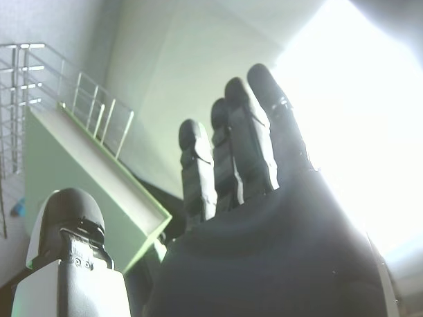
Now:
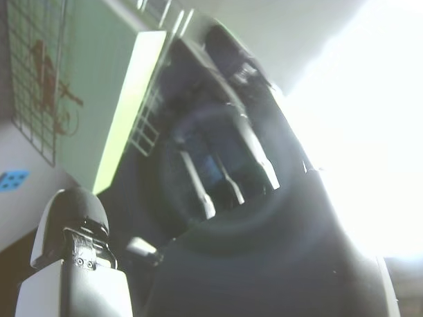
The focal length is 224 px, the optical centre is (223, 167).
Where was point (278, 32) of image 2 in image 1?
[205, 94]
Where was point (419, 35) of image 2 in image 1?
[315, 89]
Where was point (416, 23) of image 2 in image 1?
[310, 81]
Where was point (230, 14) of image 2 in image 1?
[163, 81]
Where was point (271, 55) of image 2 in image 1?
[203, 111]
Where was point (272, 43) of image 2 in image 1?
[202, 102]
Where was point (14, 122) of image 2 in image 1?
out of view
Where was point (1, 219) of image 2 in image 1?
out of view
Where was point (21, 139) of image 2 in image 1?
out of view
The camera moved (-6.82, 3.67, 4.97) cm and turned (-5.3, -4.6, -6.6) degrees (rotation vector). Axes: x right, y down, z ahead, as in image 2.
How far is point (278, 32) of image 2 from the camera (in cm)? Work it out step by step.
In image 1: (205, 94)
Lens distortion: small
Without the rotation = (205, 94) rotated by (5.3, 4.6, 6.6) degrees = (233, 70)
Parallax in x = 233 - 278 = -45 px
Pixels from centre = 233 - 223 = 10 px
Depth = (focal length * move right - pixels from centre * move ahead) / parallax = (224 * (-6.82) - 10 * 4.97) / (-45) = (-1527.68 - 49.7) / (-45) = -1577.38 / (-45) = 35.1 cm
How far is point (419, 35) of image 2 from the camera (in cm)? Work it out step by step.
In image 1: (315, 89)
Lens distortion: too large to triangulate
Estimated depth ≈ 29.4 cm
